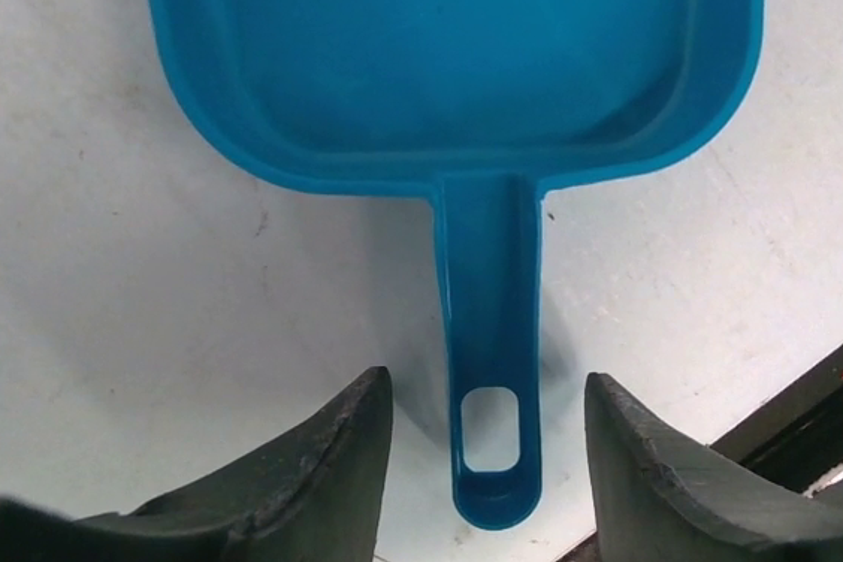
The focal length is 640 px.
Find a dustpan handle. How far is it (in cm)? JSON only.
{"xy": [488, 205], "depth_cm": 13.3}
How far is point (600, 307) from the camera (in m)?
0.157
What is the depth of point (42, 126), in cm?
13.3
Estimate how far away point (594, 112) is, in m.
0.147
